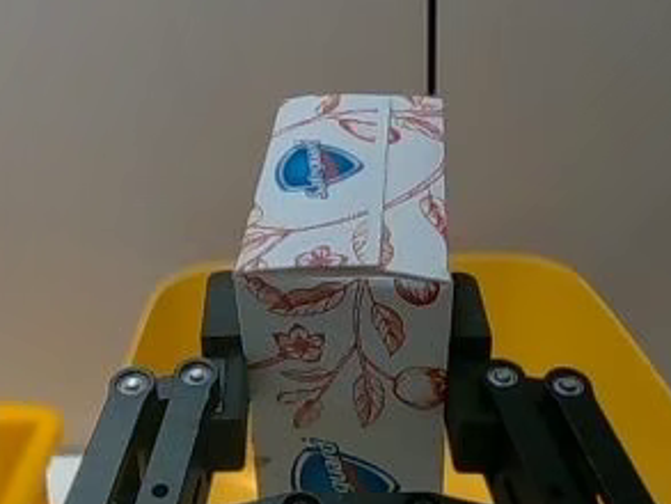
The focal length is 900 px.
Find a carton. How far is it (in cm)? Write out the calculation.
Position in the image: (342, 280)
Edges: (237, 296), (450, 290)
Span in the image = sqrt((450 - 237)^2 + (296 - 290)^2) = 213 px
True span: about 3.5 cm
Depth = focal length * true span / span in the image = 900 * 3.5 / 213 = 14.8 cm
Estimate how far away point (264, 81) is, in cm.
43.1
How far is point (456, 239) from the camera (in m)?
0.453
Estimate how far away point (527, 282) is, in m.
0.440
